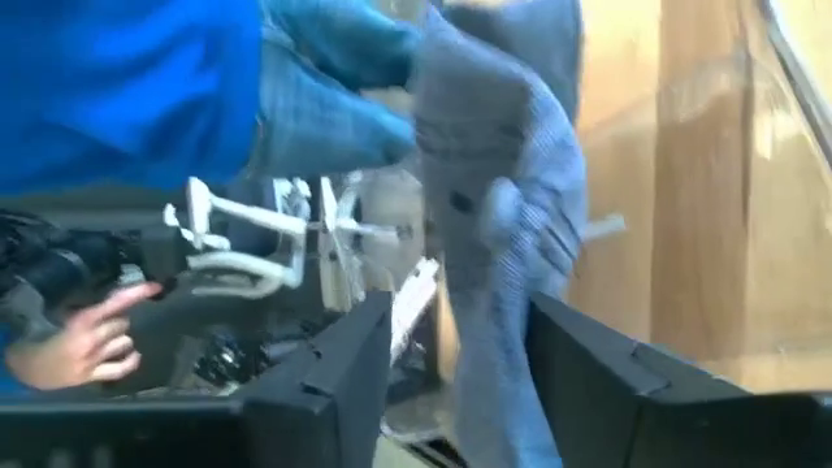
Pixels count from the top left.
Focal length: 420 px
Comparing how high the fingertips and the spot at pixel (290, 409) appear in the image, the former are higher.
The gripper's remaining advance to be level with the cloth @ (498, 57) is 2.0 cm.
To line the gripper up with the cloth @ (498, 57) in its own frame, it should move 0.9 cm right and 6.0 cm up.
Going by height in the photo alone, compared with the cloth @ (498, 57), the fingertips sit lower.
